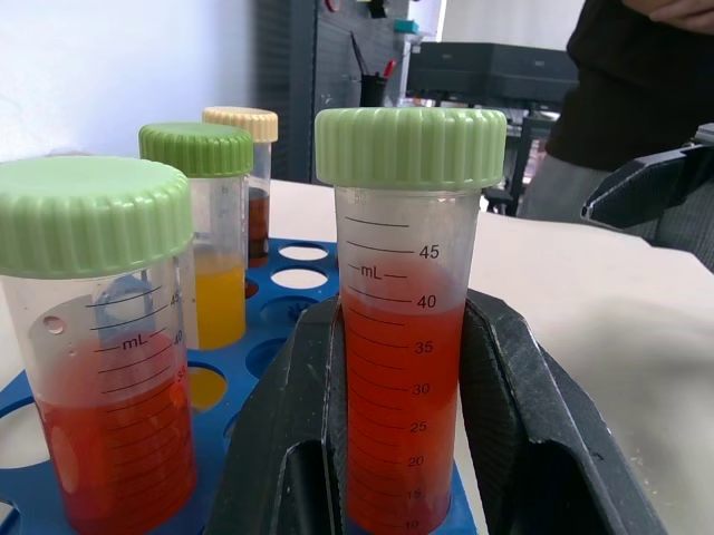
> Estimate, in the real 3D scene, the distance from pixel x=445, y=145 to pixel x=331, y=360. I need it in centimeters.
3.9
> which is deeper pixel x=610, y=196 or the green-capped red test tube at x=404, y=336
pixel x=610, y=196
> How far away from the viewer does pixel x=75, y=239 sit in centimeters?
6.7
